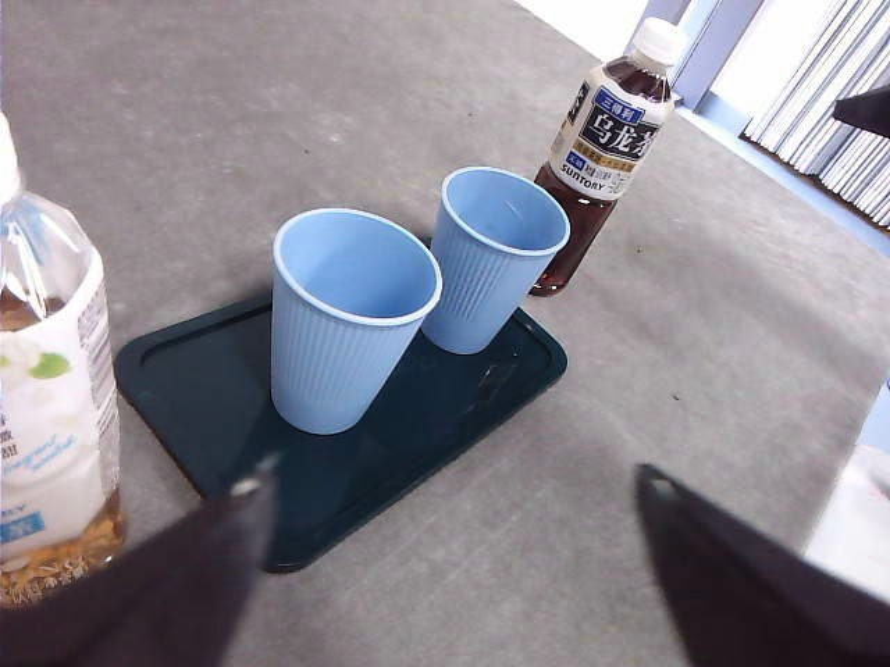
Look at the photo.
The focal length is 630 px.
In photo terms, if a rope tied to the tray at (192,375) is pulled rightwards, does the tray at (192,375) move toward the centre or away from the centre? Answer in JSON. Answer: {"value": "toward the centre"}
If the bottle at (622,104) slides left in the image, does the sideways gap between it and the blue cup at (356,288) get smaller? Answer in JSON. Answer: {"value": "yes"}
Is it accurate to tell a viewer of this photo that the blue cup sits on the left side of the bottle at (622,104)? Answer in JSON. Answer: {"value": "yes"}
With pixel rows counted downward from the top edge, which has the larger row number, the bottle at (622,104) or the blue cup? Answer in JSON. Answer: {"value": "the blue cup"}
